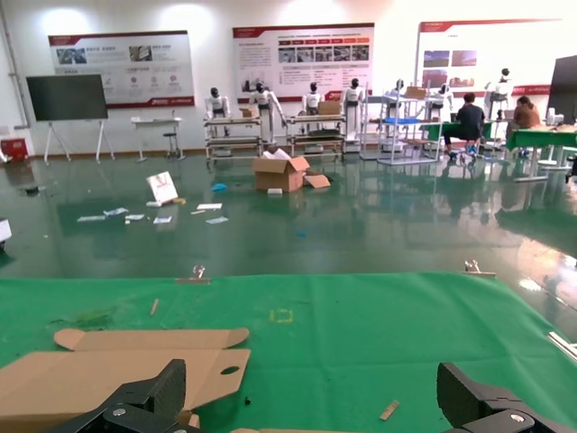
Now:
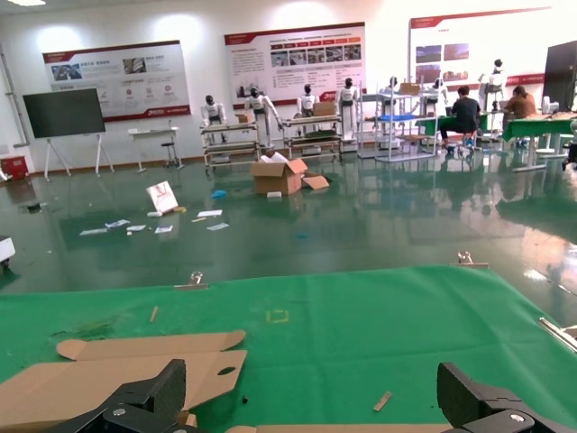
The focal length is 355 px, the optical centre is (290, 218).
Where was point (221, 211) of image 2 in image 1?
[220, 205]
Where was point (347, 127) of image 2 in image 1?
[351, 128]
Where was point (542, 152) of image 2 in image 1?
[544, 164]
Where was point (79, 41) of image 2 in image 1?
[86, 26]
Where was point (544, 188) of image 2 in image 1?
[544, 199]
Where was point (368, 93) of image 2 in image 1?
[373, 94]
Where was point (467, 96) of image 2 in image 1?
[472, 103]
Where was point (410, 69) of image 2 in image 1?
[417, 72]
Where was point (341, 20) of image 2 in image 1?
[351, 19]
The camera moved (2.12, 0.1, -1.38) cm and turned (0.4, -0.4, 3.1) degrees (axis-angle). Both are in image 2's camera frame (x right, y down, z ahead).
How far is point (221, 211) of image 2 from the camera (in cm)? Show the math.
In image 1: (220, 205)
Lens distortion: small
With the camera's turn undone = (220, 205) rotated by (-0.4, 0.4, -3.1) degrees = (222, 211)
Disparity in x = 222 − 221 = 1 px, too small to triangulate
Estimated depth ≈ 413.3 cm
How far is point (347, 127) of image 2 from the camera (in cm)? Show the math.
In image 1: (351, 128)
Lens distortion: small
With the camera's turn undone = (351, 128) rotated by (-0.4, 0.4, -3.1) degrees = (349, 127)
Disparity in x = 349 − 347 = 2 px, too small to triangulate
Estimated depth ≈ 650.3 cm
